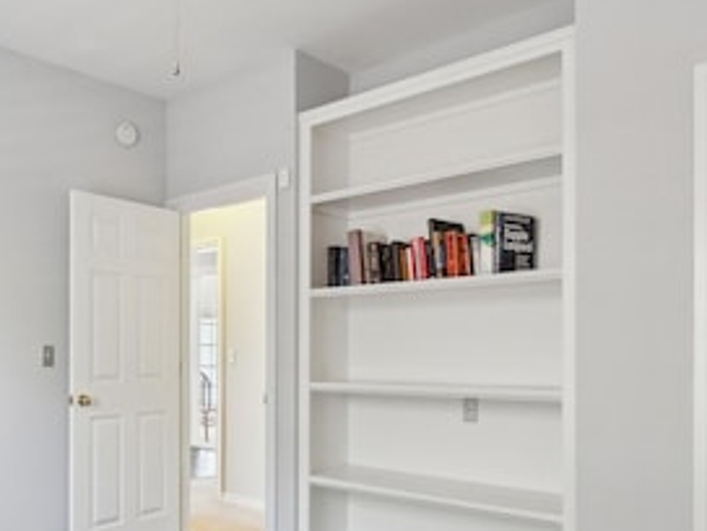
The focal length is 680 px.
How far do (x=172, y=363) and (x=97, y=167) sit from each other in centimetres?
122

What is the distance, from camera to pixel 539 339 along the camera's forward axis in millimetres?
3218

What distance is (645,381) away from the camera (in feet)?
8.32

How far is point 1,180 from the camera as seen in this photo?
3.38 meters

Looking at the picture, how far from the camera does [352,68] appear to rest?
4019mm

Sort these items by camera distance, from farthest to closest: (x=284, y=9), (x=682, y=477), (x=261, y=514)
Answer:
1. (x=261, y=514)
2. (x=284, y=9)
3. (x=682, y=477)

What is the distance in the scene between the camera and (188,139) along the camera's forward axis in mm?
4156

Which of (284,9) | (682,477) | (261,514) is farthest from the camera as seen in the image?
(261,514)

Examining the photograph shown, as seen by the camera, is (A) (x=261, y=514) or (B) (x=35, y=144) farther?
(A) (x=261, y=514)

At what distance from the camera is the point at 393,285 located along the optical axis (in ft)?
10.8

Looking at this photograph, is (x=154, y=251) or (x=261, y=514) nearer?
(x=154, y=251)

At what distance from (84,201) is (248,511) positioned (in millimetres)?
2606

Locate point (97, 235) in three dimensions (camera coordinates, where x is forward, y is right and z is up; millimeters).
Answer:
(3608, -1421, 157)

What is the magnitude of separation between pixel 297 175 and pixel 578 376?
1736 mm

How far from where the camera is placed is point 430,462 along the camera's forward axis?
11.3 feet

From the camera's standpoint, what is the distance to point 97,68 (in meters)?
3.76

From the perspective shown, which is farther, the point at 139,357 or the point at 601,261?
the point at 139,357

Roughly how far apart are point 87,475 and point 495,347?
2.20m

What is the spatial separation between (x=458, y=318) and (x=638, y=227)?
41.4 inches

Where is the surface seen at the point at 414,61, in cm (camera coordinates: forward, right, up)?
(383, 28, 106)

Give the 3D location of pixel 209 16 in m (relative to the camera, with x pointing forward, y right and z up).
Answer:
(3.26, -0.70, 1.15)

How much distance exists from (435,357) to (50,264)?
6.95ft

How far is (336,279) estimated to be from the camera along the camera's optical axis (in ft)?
11.8
